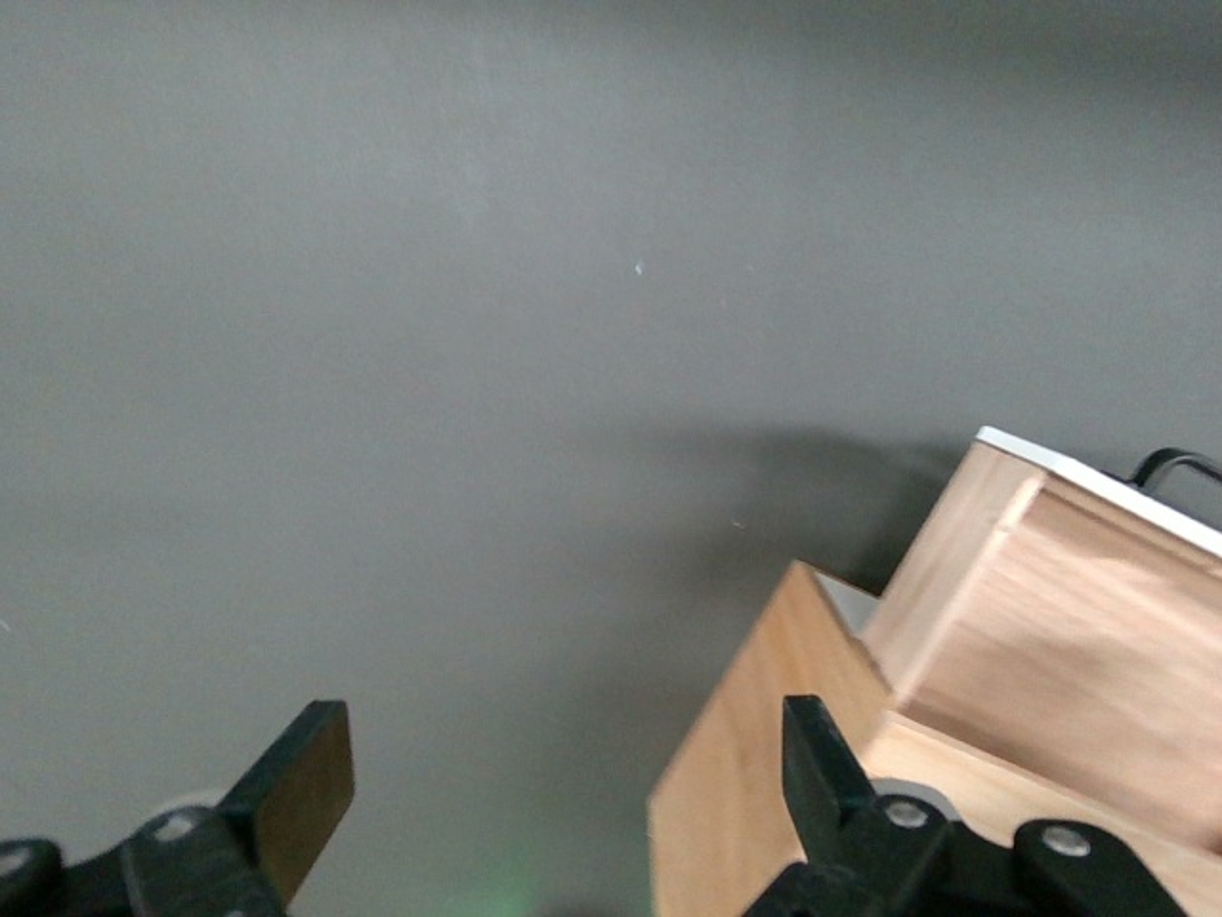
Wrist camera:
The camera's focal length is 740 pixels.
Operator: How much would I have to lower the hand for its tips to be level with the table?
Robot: The drop is 40.0 centimeters.
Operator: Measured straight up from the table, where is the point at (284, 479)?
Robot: It's 0.0 centimeters up.
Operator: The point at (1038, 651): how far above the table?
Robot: Its height is 13.2 centimeters.
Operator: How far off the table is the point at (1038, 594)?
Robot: Its height is 12.9 centimeters.
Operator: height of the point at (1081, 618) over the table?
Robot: Its height is 13.3 centimeters.
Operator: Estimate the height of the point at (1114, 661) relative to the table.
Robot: Its height is 13.7 centimeters.
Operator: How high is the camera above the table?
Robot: The camera is at 54.0 centimeters.
